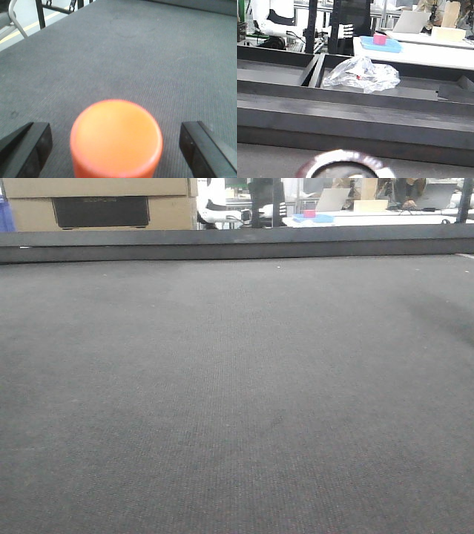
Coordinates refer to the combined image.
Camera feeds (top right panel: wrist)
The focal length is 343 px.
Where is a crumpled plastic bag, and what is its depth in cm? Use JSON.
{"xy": [361, 74], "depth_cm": 138.6}
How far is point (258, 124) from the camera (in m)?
0.686
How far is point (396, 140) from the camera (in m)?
0.706
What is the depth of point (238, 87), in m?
0.959
